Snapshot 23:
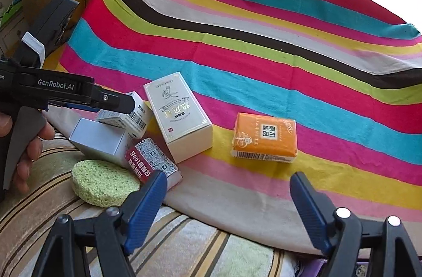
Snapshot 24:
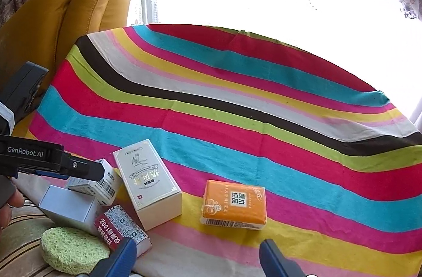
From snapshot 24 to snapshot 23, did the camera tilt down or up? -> down
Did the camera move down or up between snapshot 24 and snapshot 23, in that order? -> down
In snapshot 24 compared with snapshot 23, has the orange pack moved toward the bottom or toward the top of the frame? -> toward the bottom
